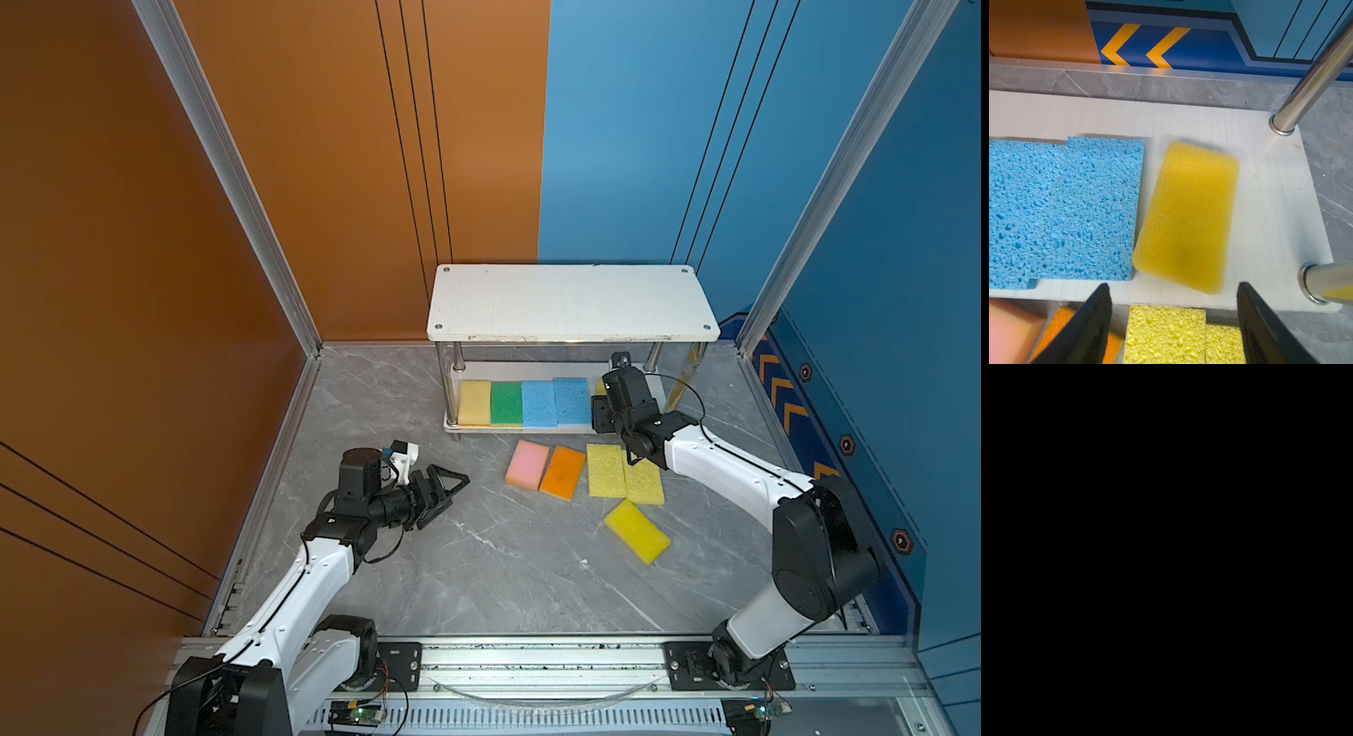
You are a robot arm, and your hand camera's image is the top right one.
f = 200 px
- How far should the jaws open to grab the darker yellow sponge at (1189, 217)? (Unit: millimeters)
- Approximately 70 mm.
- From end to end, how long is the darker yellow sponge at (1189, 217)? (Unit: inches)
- Probably 4.4 in.
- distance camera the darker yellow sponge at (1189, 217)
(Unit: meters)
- 0.169 m or so.
